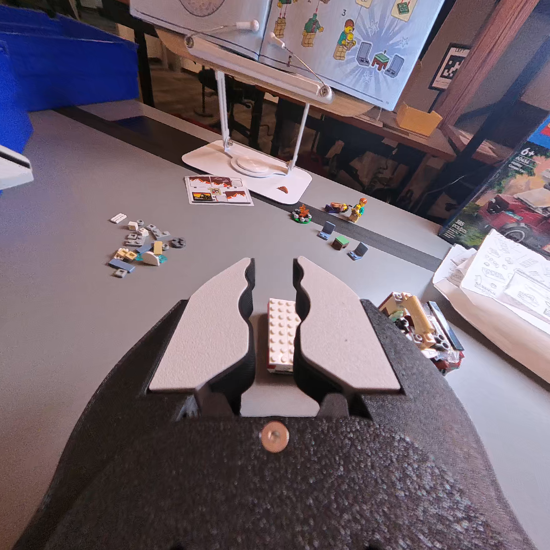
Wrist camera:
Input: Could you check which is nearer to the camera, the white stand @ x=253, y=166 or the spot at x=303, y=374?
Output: The spot at x=303, y=374
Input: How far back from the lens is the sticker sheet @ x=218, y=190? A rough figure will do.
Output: Around 37 centimetres
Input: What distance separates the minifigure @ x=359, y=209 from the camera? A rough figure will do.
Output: Around 39 centimetres
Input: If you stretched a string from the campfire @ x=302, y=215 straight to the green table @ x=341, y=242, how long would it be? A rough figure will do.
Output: Around 8 centimetres
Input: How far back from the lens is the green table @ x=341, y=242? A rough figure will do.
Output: Around 34 centimetres
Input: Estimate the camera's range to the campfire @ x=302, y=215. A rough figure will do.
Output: Around 37 centimetres
